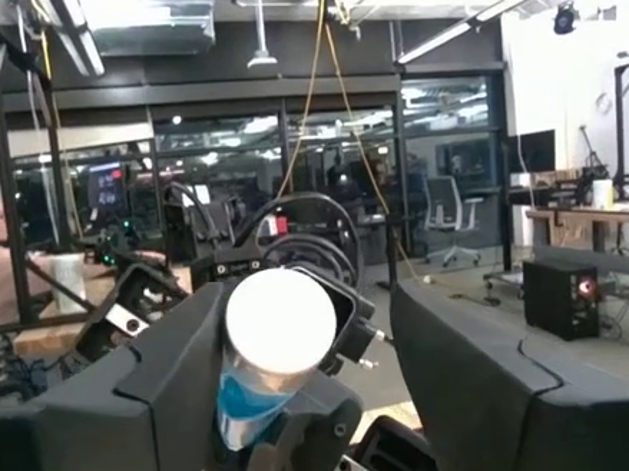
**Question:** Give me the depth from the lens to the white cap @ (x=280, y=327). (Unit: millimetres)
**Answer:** around 92 millimetres

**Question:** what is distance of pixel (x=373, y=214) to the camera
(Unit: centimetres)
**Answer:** around 520.1 centimetres

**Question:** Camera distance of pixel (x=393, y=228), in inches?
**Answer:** around 206.2 inches

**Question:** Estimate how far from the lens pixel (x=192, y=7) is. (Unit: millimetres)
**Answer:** around 3816 millimetres

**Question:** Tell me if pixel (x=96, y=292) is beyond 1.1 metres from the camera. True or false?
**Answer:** true

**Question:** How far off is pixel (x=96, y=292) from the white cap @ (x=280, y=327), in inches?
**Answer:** around 72.1 inches

